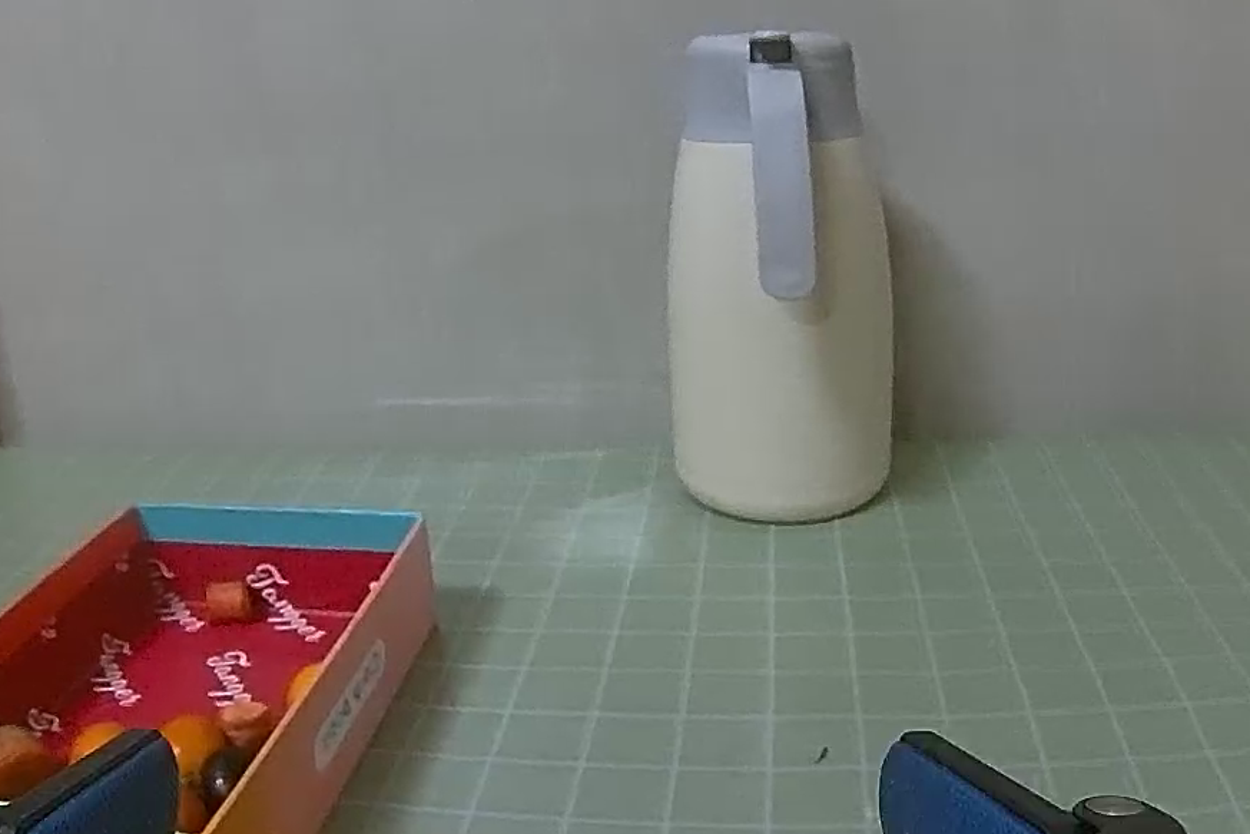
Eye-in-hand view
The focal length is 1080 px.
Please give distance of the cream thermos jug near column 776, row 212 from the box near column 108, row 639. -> about 0.389 m
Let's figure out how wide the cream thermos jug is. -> about 0.120 m
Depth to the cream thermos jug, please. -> about 0.485 m
